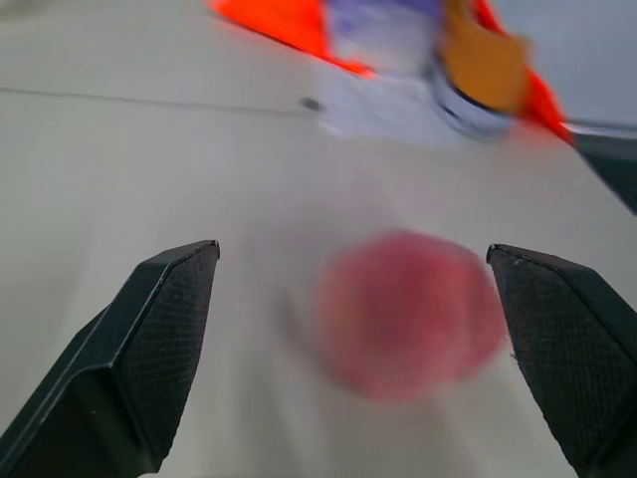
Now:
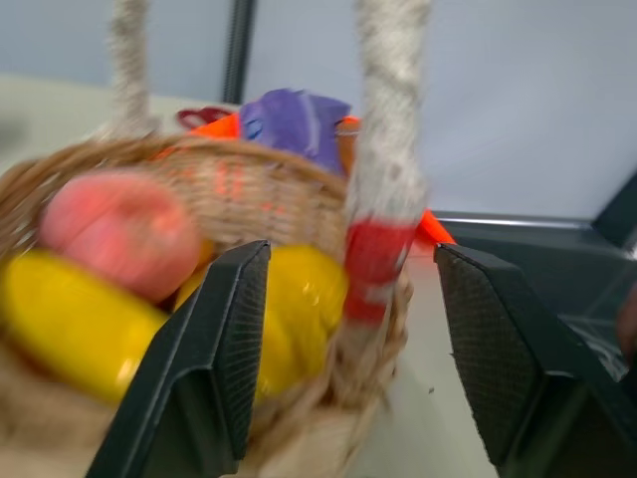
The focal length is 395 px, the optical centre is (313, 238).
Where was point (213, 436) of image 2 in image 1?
on the gripper
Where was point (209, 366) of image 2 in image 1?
on the gripper
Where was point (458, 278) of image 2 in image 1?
on the gripper
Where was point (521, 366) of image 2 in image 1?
on the gripper
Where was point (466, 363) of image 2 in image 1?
on the gripper
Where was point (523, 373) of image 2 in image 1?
on the gripper
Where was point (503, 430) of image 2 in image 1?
on the gripper
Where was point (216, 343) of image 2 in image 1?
on the gripper
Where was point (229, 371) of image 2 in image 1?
on the gripper
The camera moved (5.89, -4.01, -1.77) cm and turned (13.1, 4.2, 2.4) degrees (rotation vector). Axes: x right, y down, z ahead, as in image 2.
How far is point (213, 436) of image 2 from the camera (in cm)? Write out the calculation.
Same point in image 1: it moves with the camera, so can't triangulate
Depth ≈ 6.4 cm
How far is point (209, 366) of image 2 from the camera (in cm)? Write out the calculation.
Same point in image 1: it moves with the camera, so can't triangulate
Depth ≈ 5.9 cm
